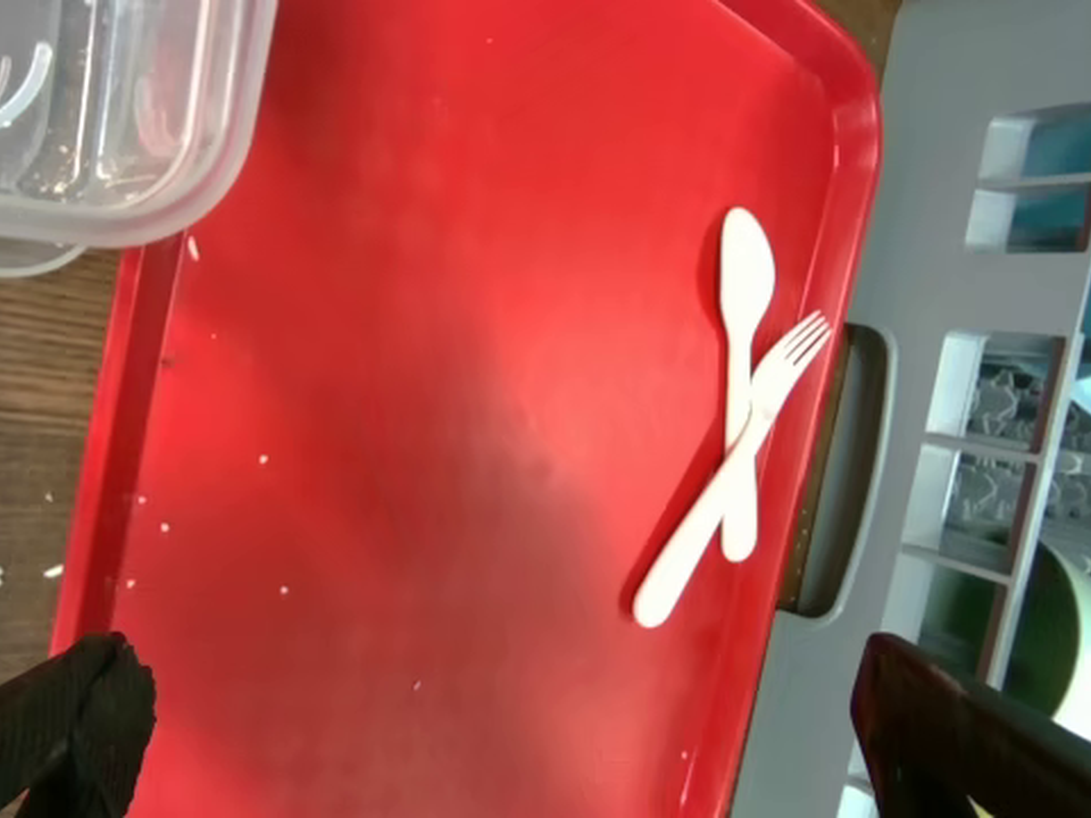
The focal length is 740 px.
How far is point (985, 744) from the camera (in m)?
0.070
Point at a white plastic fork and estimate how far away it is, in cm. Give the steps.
Position in the image: (798, 348)
Edge pixels: (639, 620), (817, 311)
Apparent span = √((817 - 639)² + (620 - 311)²) = 357 px
Physical span ≈ 16.1 cm
Depth = focal length · physical span / apparent span = 740 · 16.1 / 357 = 33.4 cm
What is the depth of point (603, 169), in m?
0.266
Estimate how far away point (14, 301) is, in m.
0.175
